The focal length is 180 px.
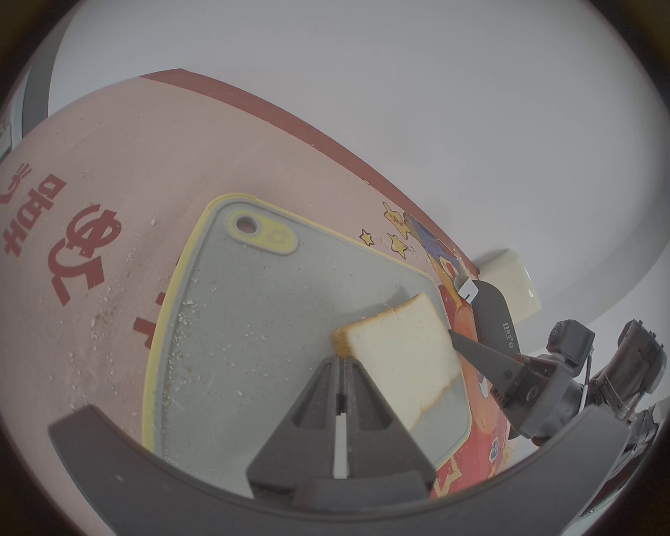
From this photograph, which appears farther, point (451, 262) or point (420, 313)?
point (451, 262)

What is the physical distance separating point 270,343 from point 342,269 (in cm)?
7.4

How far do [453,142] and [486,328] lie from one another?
36.6 centimetres

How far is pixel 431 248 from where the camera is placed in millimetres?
311

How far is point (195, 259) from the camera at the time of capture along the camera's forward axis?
0.075 m

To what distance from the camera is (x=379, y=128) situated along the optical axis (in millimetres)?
288

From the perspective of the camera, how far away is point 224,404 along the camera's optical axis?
0.054 metres

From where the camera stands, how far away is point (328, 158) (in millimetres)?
240

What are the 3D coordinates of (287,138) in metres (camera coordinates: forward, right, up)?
(0.203, -0.061, 0.172)

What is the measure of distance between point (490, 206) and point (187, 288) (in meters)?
0.619

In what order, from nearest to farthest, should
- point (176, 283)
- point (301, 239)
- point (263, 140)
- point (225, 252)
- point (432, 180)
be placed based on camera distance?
point (176, 283) → point (225, 252) → point (301, 239) → point (263, 140) → point (432, 180)

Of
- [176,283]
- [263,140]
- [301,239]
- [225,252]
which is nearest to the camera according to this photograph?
[176,283]

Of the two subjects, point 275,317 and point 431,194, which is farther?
point 431,194

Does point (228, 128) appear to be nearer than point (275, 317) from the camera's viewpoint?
No

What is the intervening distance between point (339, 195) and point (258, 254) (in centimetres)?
13.3

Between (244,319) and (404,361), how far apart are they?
0.099 m

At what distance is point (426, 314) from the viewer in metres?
0.146

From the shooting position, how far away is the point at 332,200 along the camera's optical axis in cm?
18.0

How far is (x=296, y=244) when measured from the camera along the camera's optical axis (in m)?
0.118

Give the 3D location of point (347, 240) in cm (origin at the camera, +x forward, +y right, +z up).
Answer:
(15.5, 1.2, 2.3)

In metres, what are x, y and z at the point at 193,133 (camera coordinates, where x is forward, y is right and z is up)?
(0.112, -0.126, 0.122)

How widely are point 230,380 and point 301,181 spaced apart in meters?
0.167

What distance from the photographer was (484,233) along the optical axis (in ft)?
1.522
